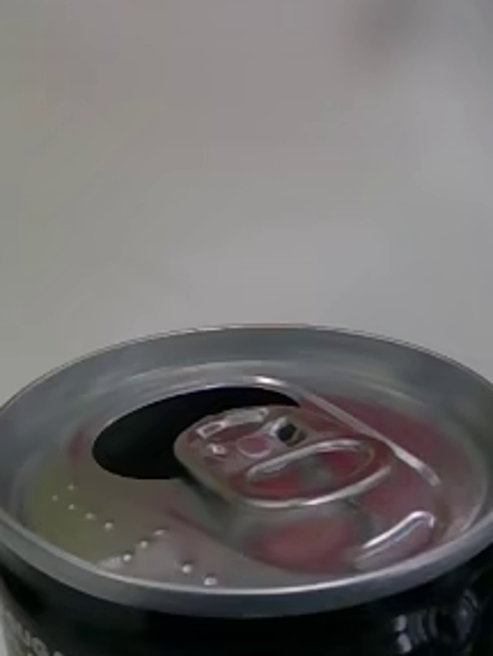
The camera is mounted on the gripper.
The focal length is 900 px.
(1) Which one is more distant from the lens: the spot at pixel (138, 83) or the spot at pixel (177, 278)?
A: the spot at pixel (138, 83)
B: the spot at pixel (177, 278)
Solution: A
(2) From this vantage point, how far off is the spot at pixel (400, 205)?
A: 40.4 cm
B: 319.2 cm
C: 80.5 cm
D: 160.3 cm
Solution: A
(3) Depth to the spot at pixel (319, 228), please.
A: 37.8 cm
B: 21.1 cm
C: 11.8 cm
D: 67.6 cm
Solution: A
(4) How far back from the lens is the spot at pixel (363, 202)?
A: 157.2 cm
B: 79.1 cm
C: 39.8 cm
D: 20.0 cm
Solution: C
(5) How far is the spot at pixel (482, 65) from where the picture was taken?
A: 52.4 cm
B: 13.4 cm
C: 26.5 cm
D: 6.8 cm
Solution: A
